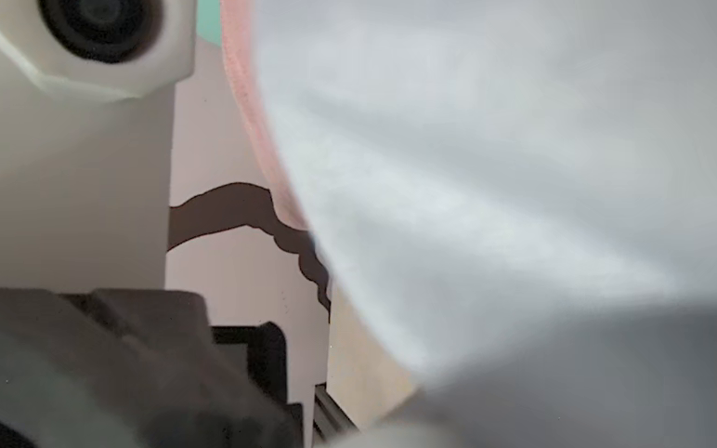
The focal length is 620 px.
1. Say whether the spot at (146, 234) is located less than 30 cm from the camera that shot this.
yes
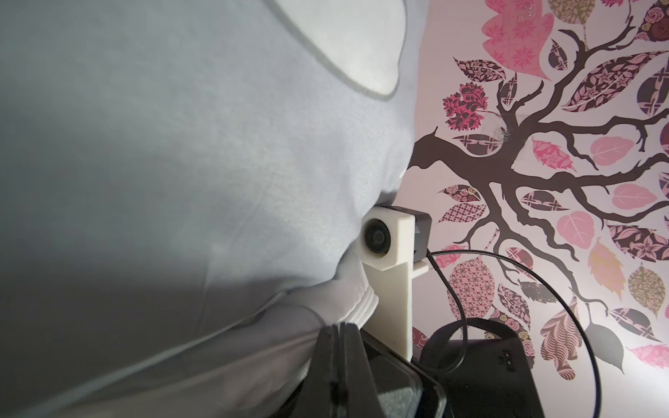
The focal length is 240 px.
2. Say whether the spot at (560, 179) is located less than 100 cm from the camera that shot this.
yes
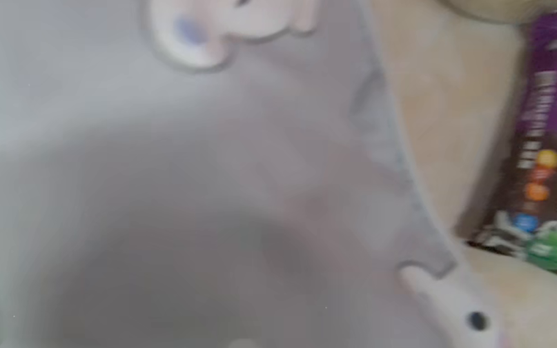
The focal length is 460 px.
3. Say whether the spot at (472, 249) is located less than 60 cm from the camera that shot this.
yes
